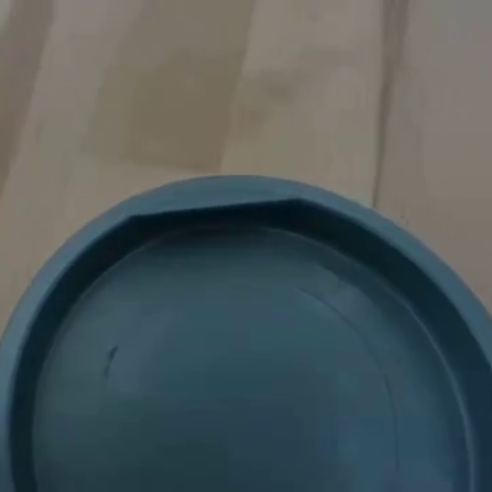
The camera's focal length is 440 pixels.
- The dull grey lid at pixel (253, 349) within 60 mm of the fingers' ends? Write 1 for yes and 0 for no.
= 1
